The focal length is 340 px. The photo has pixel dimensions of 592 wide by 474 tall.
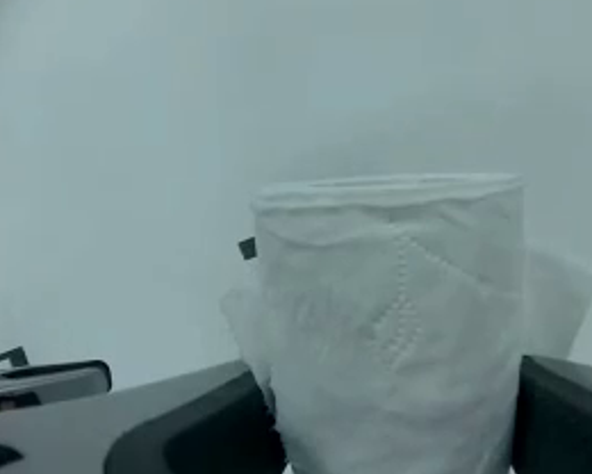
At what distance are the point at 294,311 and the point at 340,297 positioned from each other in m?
0.01

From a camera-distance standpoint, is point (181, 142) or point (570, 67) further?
point (181, 142)

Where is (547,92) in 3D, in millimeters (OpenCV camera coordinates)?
(283, -163, 299)

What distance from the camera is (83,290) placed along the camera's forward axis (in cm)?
74.7

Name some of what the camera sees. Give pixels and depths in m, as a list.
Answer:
- new roll (397,349): 0.077 m

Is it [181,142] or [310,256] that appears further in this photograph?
[181,142]

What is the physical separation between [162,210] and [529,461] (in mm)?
590

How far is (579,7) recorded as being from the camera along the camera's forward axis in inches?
10.20

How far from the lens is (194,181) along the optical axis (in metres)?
0.54

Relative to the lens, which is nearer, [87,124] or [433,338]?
[433,338]

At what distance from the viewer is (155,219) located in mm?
595

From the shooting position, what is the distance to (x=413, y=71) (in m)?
0.37

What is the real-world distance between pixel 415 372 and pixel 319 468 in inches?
1.82

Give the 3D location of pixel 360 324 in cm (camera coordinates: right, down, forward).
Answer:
(1.4, 2.0, 7.9)

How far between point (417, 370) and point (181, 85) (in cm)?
57.5

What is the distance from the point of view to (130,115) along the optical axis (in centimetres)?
60.0

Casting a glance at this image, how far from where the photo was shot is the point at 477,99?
338mm

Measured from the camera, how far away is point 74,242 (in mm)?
738
